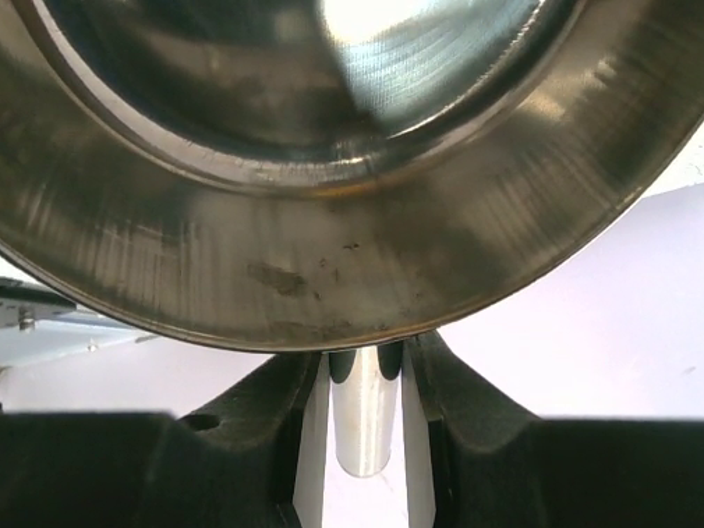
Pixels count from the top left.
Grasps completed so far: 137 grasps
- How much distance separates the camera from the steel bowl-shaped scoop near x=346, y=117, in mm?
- Seen from the camera, the steel bowl-shaped scoop near x=346, y=117 lies at a depth of 116mm.
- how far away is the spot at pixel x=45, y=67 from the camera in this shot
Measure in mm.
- The camera depth at the spot at pixel x=45, y=67 is 94mm.
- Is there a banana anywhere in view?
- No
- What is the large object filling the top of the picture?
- A shiny round metal dish with a wide rim
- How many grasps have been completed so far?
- 137 grasps
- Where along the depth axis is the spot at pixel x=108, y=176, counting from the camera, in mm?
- The spot at pixel x=108, y=176 has a depth from the camera of 99mm.
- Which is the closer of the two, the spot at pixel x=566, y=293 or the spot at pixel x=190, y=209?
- When the spot at pixel x=566, y=293 and the spot at pixel x=190, y=209 are compared by distance to the camera, the closer is the spot at pixel x=190, y=209.
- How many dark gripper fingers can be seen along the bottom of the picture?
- Two
